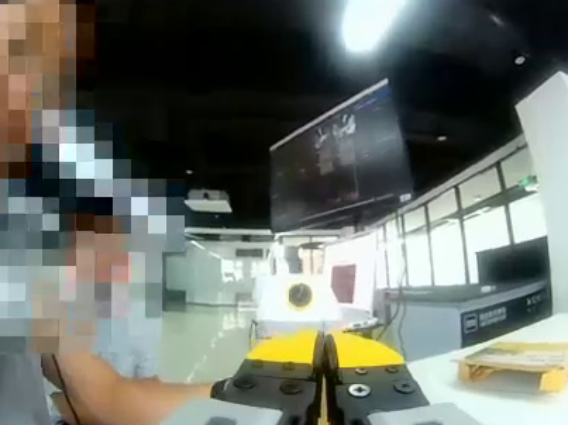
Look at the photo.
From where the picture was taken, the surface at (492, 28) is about 63 in away.
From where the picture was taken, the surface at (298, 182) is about 40 in away.
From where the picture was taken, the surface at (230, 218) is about 212 in away.
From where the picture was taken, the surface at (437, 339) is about 82 in away.
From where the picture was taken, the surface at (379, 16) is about 58 in away.
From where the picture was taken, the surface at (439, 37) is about 73 in away.
